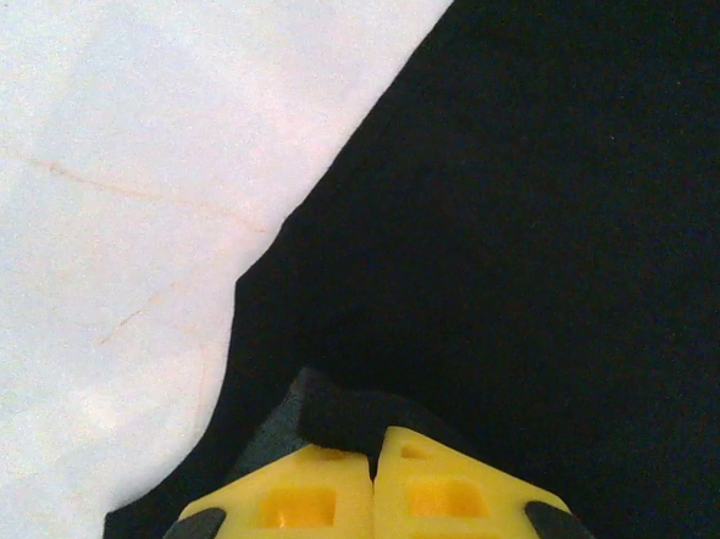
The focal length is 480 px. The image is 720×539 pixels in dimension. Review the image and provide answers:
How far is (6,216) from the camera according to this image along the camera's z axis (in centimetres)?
22.0

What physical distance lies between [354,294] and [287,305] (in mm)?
29

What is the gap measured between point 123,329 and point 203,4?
0.476 ft

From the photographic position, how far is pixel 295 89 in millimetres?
200

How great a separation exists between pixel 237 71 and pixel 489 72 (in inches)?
4.09

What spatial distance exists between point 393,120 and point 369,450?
145 mm

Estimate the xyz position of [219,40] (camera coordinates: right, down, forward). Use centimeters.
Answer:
(-6.0, -9.7, 20.4)

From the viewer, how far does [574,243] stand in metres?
0.18

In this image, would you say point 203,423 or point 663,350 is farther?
point 203,423

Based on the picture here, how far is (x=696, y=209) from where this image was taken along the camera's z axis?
175 millimetres

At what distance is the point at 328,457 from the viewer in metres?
0.08

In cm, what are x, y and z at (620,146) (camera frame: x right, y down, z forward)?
(9.9, -4.7, 18.0)

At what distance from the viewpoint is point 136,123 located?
0.21m

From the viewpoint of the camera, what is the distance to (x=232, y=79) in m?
0.20

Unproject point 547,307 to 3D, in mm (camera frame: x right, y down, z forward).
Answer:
(72, 15, 183)

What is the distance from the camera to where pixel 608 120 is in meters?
0.18

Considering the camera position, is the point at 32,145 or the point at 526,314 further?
the point at 32,145

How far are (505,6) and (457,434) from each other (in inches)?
6.60

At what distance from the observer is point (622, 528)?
179mm

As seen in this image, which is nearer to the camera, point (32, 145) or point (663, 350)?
point (663, 350)

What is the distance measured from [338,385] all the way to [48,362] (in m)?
0.14
